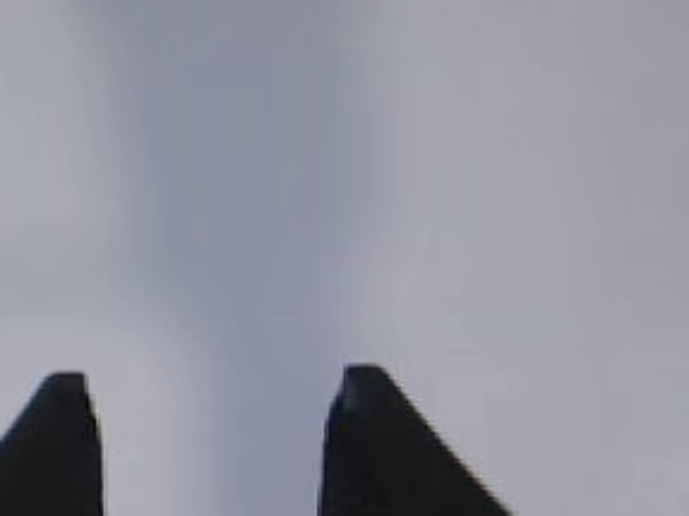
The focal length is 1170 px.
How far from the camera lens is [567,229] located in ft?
1.188

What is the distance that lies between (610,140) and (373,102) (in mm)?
72

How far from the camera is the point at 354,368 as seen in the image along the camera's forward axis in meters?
0.348

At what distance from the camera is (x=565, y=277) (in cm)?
36.4

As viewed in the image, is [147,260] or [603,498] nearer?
[147,260]

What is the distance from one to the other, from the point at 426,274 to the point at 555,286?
0.039 meters

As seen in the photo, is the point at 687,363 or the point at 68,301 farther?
the point at 687,363

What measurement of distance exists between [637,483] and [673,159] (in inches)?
3.85

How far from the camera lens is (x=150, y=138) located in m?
0.337

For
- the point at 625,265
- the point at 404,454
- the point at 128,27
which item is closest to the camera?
the point at 404,454

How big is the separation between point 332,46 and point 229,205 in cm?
5.6

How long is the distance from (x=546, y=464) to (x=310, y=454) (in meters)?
0.071

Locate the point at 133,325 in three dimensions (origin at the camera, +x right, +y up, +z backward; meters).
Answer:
(-0.062, -0.020, -0.342)

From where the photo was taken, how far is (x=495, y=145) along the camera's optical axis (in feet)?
1.166

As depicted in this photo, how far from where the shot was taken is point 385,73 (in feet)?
1.139

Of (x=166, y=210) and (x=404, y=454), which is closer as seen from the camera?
(x=404, y=454)

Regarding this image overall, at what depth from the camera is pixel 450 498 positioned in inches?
3.70

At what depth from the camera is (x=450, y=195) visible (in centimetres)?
35.5

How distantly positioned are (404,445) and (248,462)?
257 millimetres

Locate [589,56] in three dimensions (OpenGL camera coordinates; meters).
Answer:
(0.072, 0.060, -0.357)

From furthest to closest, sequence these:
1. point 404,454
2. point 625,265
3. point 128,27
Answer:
point 625,265 → point 128,27 → point 404,454

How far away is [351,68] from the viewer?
0.345 metres

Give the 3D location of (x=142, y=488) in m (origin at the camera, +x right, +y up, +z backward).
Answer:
(-0.059, -0.067, -0.349)
